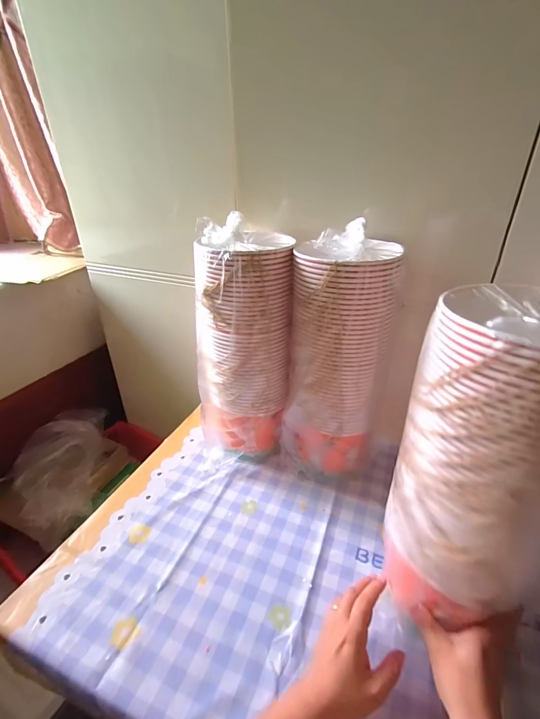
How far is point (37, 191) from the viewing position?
44.81 inches

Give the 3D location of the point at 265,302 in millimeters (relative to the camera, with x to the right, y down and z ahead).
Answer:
(-8, -91, 551)

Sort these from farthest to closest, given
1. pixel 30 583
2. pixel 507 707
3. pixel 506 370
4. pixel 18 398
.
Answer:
pixel 18 398
pixel 30 583
pixel 507 707
pixel 506 370

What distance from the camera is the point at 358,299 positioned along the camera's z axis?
0.492 m

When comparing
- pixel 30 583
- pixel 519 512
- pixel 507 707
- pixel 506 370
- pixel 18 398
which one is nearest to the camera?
pixel 506 370

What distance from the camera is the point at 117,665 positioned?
0.429 meters

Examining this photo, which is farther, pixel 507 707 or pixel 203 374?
pixel 203 374

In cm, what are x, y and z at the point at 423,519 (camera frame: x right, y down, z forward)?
(16.2, 16.9, 36.6)

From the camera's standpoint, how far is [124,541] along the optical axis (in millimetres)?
575

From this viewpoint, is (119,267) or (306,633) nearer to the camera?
(306,633)

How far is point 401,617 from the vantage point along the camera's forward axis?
17.77 inches

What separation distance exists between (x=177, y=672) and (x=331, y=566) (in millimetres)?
248

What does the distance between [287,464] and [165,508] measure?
24.6cm

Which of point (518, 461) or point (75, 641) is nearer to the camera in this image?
point (518, 461)

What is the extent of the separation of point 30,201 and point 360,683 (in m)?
1.513

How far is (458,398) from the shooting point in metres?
0.304

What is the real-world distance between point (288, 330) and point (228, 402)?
17.5 centimetres

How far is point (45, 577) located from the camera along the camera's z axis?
521 mm

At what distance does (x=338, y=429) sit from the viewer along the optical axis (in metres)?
0.616

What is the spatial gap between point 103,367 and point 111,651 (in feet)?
2.677

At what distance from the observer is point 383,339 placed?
52.9 cm

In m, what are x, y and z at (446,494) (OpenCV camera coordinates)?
(0.172, 0.131, 0.338)

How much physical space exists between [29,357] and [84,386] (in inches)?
6.92
